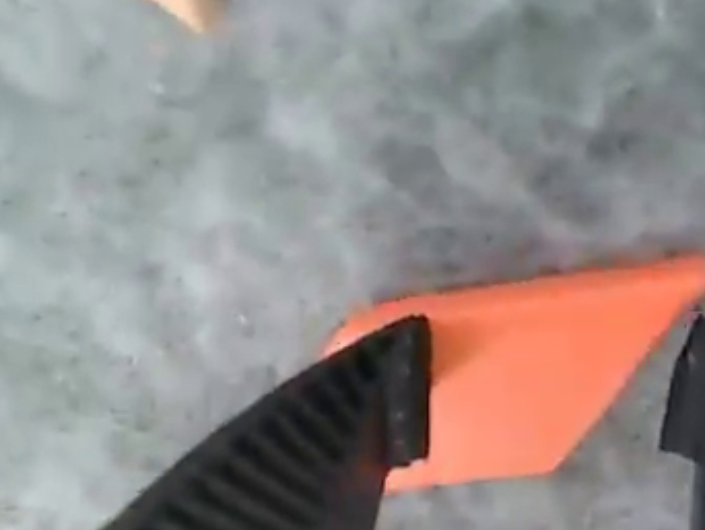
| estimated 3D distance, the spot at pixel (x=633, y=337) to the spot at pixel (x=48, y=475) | 8.8 cm |
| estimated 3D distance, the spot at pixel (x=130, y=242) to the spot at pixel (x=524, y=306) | 5.3 cm |
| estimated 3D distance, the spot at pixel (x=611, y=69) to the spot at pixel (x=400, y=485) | 6.4 cm |
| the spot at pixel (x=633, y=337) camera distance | 11.6 cm |
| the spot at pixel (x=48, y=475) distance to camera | 14.7 cm |
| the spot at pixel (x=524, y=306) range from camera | 11.5 cm |
